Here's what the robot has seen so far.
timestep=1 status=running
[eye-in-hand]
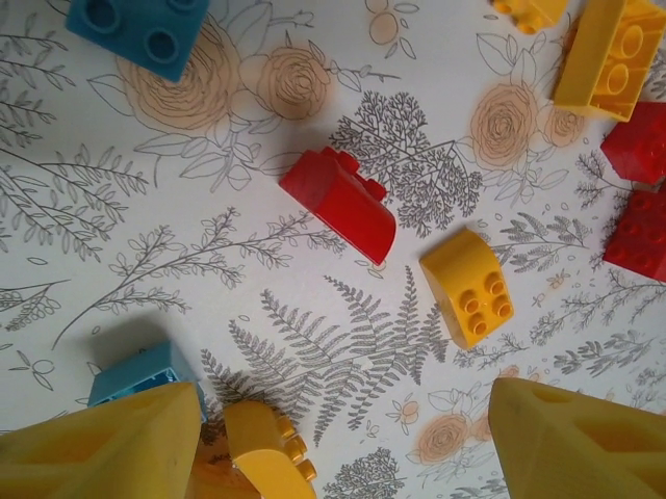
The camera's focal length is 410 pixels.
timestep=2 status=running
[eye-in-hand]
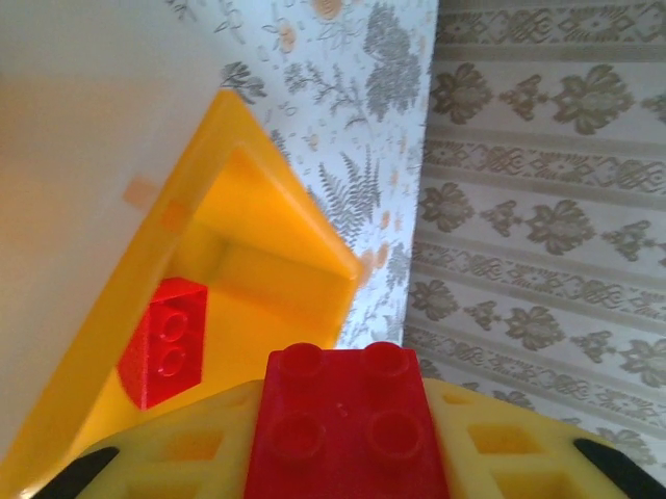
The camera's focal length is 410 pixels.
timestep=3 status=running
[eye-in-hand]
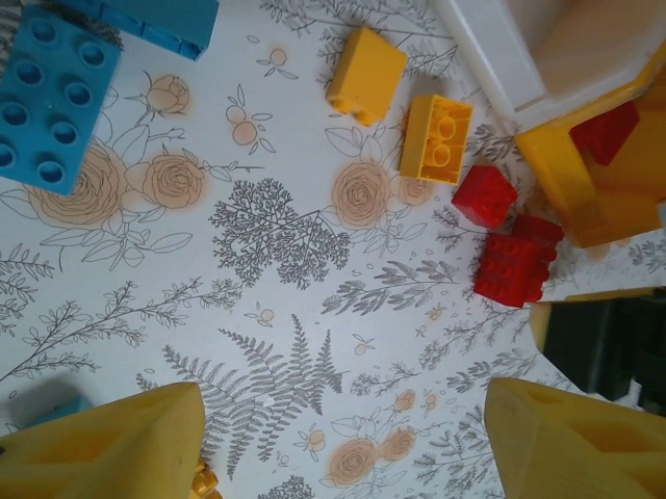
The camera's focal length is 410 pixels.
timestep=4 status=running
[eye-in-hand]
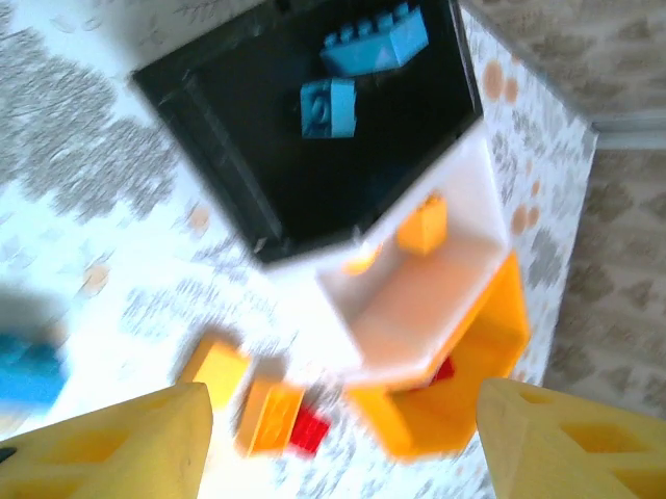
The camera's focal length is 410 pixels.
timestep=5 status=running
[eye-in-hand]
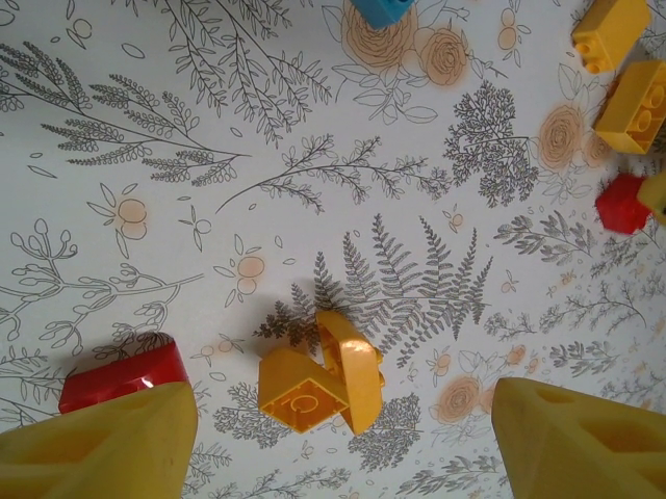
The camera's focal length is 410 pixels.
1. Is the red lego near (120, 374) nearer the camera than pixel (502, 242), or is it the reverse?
The red lego near (120, 374).
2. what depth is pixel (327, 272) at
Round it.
22 cm.
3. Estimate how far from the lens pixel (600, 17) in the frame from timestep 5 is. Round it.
23 cm.
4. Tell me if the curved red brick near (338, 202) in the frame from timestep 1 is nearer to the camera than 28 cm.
Yes.
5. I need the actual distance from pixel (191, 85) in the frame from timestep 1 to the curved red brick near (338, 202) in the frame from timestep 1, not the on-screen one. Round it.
7 cm.
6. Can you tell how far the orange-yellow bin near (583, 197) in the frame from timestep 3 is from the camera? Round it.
28 cm.
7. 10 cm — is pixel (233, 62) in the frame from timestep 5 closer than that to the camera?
No.
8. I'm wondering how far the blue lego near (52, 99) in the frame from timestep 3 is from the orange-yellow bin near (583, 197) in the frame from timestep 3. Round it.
31 cm.
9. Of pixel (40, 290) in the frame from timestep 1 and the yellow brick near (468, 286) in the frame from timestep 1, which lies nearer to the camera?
Pixel (40, 290) in the frame from timestep 1.
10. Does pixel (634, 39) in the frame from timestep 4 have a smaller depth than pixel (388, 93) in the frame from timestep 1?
No.
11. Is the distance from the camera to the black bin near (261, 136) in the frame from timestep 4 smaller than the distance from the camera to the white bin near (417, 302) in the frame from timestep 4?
Yes.
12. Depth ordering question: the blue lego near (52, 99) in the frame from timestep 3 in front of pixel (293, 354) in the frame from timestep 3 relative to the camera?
Yes.
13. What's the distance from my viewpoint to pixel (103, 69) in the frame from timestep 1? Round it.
13 cm.
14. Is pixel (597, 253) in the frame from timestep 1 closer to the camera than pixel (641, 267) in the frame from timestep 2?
Yes.
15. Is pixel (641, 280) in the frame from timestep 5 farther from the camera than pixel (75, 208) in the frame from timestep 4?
Yes.
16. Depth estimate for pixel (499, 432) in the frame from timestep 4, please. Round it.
8 cm.
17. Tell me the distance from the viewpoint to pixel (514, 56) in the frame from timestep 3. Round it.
22 cm.
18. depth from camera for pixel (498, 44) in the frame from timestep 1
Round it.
18 cm.
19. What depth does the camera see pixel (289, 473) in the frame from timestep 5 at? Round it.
25 cm.
